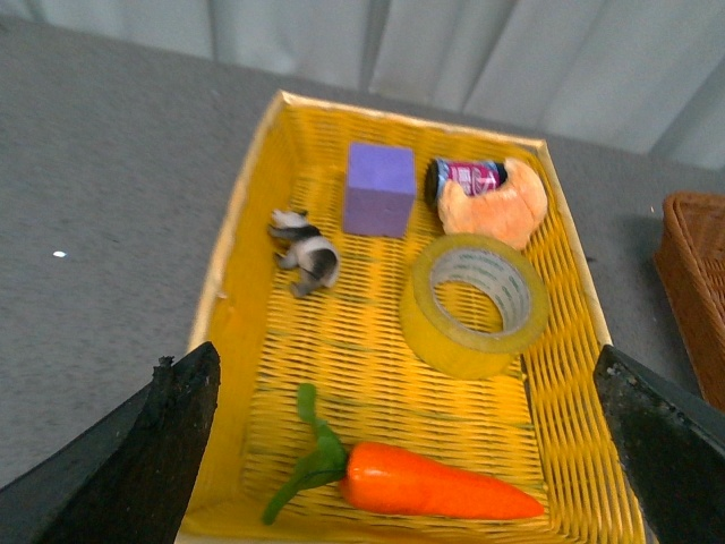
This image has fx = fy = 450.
**Question:** I'd like the distance from the camera to the point at <94, 156>.
Options: 1.044 meters | 0.442 meters | 0.679 meters
**Answer:** 0.442 meters

**Question:** Which lies at a shorter distance from the camera: the point at <350, 117> or the point at <173, 374>?
Options: the point at <350, 117> | the point at <173, 374>
**Answer:** the point at <173, 374>

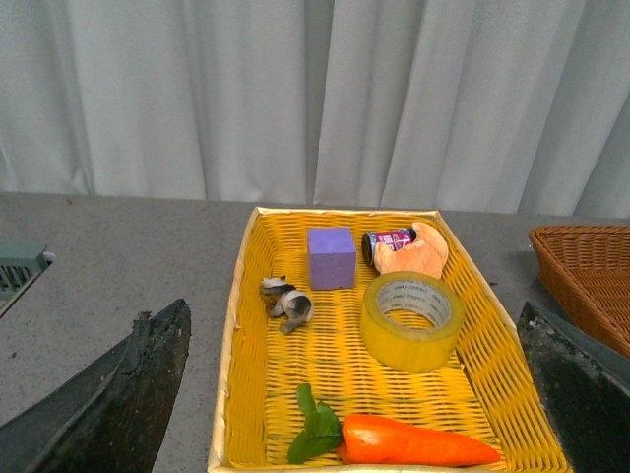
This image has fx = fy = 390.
**Question:** I'd like the distance from the camera to the point at <204, 233>.
Options: 0.307 meters | 0.444 meters | 0.642 meters | 0.928 meters
**Answer:** 0.642 meters

**Question:** Which lies at a shorter distance from the camera: the point at <20, 343> or the point at <243, 152>?
Options: the point at <243, 152> | the point at <20, 343>
**Answer:** the point at <20, 343>

